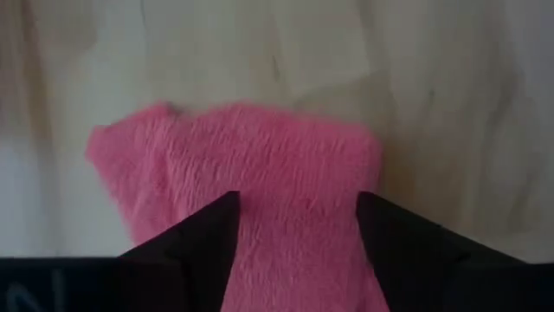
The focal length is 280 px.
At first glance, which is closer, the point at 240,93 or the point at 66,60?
the point at 240,93

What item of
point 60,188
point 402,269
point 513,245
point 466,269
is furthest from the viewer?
point 60,188

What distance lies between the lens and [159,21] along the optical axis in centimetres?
17.9

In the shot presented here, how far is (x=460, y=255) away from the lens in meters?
0.060

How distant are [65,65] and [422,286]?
0.880 ft

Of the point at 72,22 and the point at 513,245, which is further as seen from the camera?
the point at 72,22

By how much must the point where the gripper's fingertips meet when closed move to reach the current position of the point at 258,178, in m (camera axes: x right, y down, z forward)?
(-0.020, -0.010, 0.023)

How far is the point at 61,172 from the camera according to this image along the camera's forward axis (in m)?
0.211

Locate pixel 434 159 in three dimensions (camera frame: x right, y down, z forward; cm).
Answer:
(6.7, 0.0, 12.0)

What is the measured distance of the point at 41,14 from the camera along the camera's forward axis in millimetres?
227

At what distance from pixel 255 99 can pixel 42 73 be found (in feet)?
0.640

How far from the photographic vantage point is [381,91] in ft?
0.422

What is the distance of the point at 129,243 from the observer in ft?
0.600

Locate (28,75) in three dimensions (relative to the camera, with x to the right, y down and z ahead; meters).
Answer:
(-0.208, -0.069, 0.231)

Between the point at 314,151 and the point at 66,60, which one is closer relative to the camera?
the point at 314,151

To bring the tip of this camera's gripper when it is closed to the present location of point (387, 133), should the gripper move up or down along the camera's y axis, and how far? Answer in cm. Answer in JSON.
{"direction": "up", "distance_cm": 3.1}

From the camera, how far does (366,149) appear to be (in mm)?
123

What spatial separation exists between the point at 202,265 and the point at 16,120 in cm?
27.2

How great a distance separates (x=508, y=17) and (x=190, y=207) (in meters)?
0.163

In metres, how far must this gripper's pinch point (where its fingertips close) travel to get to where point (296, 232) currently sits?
0.024

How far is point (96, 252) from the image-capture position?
19.4cm

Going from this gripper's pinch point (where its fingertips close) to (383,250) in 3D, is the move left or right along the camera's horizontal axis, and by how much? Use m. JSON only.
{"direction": "right", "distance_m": 0.022}

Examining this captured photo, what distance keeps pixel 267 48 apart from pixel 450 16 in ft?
0.283

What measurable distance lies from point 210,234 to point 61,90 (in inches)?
8.68

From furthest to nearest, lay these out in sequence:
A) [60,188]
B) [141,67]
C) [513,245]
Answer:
[60,188] → [141,67] → [513,245]

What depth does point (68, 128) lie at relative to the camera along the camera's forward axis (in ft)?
0.687

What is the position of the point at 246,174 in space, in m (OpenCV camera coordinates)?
(-0.016, 0.007, 0.134)
